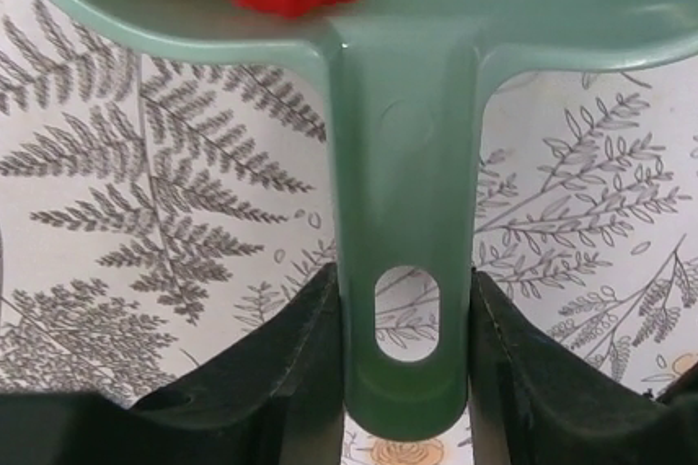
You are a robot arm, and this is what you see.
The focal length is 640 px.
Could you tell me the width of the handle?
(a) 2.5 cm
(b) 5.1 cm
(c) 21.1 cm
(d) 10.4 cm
a
